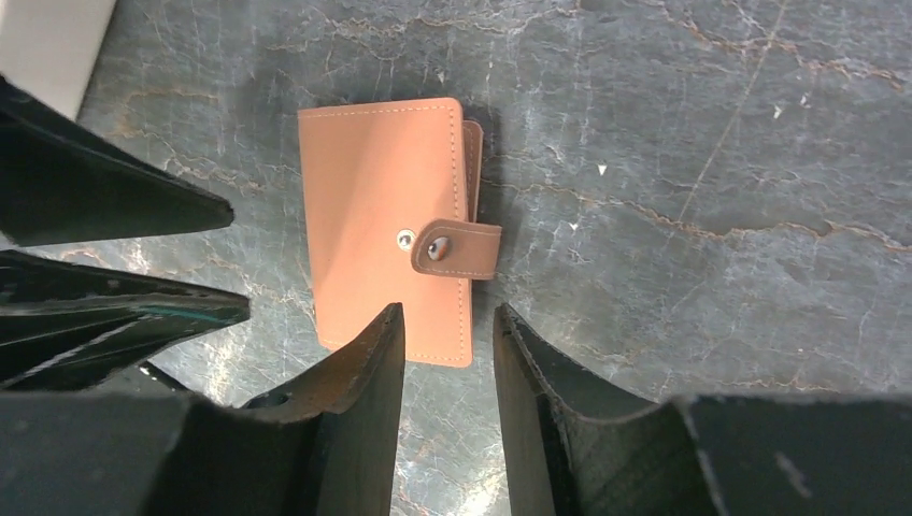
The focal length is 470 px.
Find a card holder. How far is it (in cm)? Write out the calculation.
Pixel: (400, 246)
Edge pixels: (394, 102), (413, 360)
Size in pixels = sqrt((413 - 394)**2 + (360 - 102)**2) = 259 px
Actual size ~ 10.3 cm
Depth = focal length * actual size / size in pixels = 470 * 10.3 / 259 = 18.7 cm
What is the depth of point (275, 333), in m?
0.247
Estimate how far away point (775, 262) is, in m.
0.162
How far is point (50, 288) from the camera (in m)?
0.122
